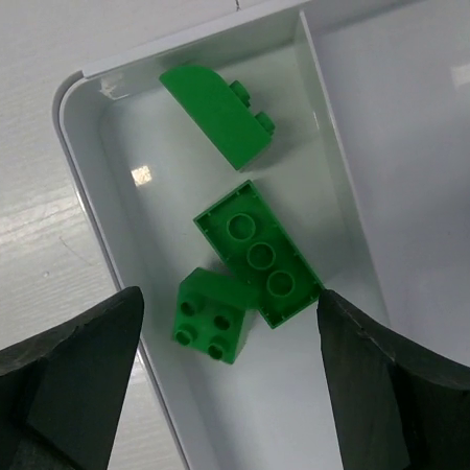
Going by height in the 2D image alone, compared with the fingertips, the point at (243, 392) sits lower.
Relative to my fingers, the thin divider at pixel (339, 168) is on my right.
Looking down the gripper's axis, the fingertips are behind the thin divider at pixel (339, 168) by 5.5 cm.
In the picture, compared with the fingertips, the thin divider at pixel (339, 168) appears higher.
